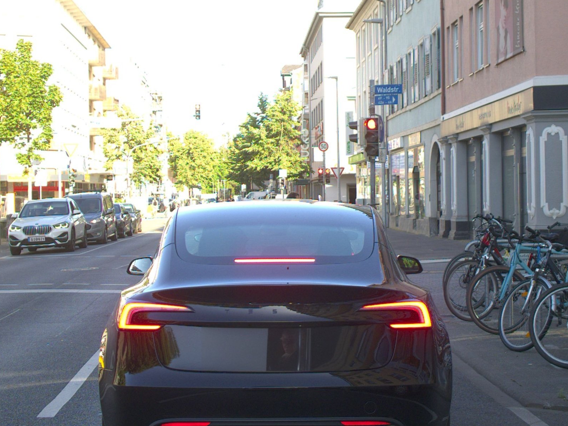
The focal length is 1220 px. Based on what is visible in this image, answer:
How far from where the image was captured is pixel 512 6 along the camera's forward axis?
1207 inches

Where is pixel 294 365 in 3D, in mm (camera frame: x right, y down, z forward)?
(47, 707, 5695)

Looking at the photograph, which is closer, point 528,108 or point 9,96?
point 528,108

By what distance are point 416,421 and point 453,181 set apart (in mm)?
34011

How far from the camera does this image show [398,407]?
5636 mm

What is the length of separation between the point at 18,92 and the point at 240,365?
4071 cm

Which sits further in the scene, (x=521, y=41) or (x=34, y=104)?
(x=34, y=104)

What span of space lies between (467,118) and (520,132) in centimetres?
688

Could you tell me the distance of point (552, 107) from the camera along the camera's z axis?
27.1m

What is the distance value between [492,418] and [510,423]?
139mm

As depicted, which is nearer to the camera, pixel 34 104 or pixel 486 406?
pixel 486 406

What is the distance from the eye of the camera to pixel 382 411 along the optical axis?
5.67 meters

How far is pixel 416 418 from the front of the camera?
5.80m

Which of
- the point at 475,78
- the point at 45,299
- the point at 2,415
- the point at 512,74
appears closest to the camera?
the point at 2,415

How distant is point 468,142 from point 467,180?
1182mm

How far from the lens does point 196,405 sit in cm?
562

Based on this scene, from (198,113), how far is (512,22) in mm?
35501

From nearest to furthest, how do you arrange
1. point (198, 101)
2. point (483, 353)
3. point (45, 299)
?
point (483, 353) → point (45, 299) → point (198, 101)

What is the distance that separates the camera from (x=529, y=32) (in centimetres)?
2886

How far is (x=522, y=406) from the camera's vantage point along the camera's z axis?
8804 millimetres

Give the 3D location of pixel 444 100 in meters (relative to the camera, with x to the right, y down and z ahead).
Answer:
(5.54, -3.87, 42.12)

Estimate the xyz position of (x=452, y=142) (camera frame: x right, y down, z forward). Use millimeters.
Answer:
(5589, -2323, 40501)

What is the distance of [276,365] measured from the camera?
18.6 feet
